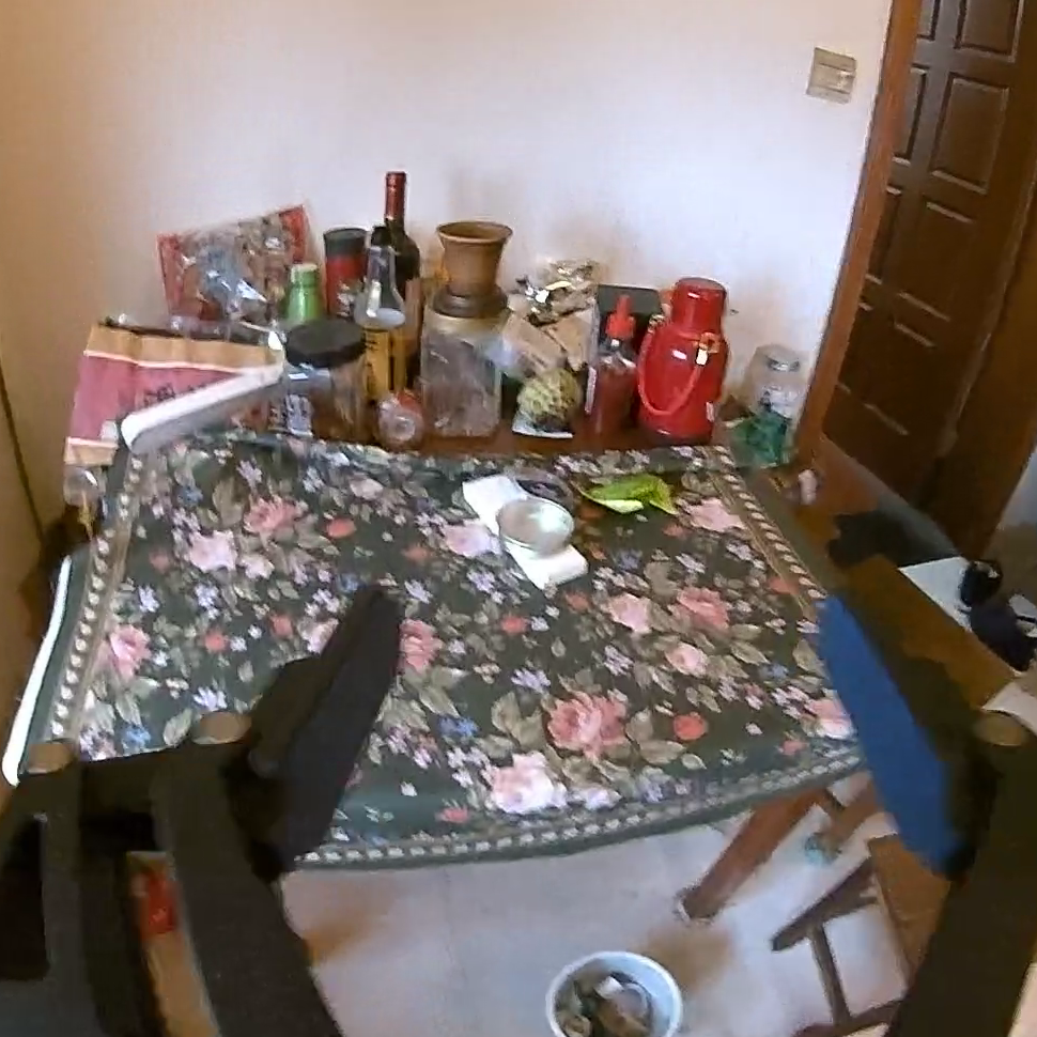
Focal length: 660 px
In reality, the red container at [684, 355] is 10.6 cm wide.
The vector from the patterned cloth at [661, 693] to the red container at [684, 355] has a length of 39.5 cm.
Judging from the image, the red container at [684, 355] is about 19.2 cm long.
The patterned cloth at [661, 693] has a depth from the camera of 48.5 cm.
